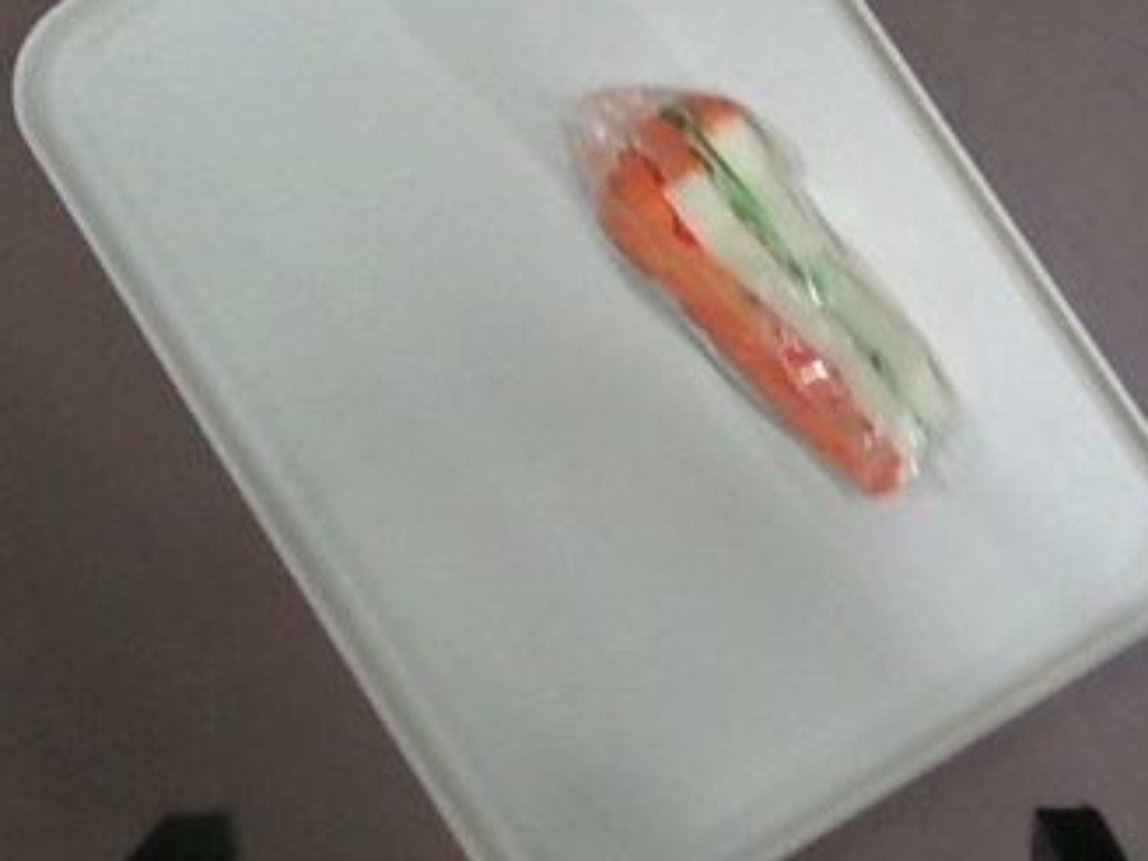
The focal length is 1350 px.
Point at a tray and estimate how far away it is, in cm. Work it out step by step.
Location: (642, 645)
Endpoints: (260, 513), (924, 96)
Size in pixels = √((924 - 260)² + (513 - 96)²) = 784 px
Real size ≈ 26.8 cm
Distance from the camera = focal length × real size / size in pixels = 1350 × 26.8 / 784 = 46.1 cm
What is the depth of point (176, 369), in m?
0.471
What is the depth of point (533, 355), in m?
0.460
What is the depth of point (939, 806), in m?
0.448
